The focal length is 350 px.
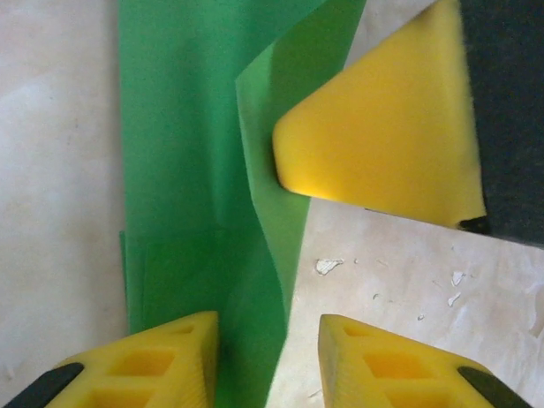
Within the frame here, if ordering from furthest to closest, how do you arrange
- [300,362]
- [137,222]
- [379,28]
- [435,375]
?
[379,28] → [300,362] → [137,222] → [435,375]

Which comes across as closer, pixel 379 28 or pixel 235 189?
pixel 235 189

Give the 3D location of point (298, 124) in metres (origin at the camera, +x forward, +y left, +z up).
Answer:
(0.071, -0.005, 0.016)

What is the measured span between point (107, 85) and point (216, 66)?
3.0cm

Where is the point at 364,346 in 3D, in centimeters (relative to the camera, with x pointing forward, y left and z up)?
(7.2, -1.9, -2.9)

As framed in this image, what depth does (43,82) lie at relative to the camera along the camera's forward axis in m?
0.079

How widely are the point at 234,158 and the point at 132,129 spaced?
28mm

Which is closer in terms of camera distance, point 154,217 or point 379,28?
point 154,217

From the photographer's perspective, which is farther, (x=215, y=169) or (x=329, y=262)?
(x=329, y=262)

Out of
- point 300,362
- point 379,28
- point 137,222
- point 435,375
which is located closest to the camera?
point 435,375

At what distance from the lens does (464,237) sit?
17.0 cm

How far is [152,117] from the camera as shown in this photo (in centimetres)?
9.0

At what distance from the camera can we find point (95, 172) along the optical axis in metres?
0.084

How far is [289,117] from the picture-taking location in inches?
2.90

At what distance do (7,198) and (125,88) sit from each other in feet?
0.122

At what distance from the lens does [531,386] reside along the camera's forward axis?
200 mm

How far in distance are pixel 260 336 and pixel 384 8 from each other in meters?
0.139

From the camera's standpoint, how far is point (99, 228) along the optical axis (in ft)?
0.275

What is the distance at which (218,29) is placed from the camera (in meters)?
0.099

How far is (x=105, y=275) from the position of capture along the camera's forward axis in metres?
0.084

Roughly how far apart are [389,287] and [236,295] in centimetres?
7.1

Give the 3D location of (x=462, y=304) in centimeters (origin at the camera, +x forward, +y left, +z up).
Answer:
(16.7, -9.1, -4.8)

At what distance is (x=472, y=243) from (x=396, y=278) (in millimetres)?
61
